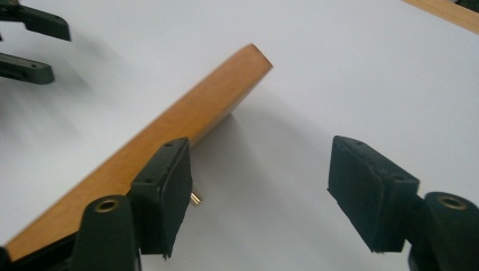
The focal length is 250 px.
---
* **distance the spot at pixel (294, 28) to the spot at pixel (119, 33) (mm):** 232
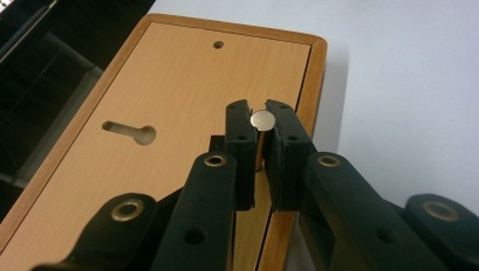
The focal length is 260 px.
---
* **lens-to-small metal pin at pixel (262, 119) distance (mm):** 93
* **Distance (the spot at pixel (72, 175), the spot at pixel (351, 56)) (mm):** 169
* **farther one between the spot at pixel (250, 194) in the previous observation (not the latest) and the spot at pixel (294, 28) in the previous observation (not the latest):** spot at pixel (294, 28) in the previous observation (not the latest)
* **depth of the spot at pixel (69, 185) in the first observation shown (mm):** 239
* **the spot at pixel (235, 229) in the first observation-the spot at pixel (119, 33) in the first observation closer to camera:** spot at pixel (235, 229) in the first observation
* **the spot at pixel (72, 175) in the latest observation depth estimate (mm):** 107
